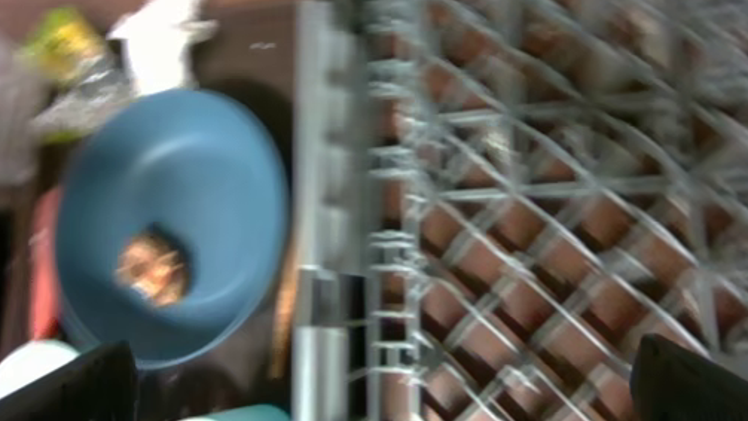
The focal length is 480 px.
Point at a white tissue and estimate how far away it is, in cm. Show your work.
Pixel: (158, 31)
Edge pixels: (111, 29), (214, 23)
Span in the image = √((214 - 111)² + (29 - 23)²) = 103 px
True span ≈ 8.7 cm
Distance = focal length · true span / span in the image = 480 · 8.7 / 103 = 40.5 cm
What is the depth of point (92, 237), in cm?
38.9
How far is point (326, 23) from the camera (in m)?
0.292
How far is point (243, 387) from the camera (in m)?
0.357
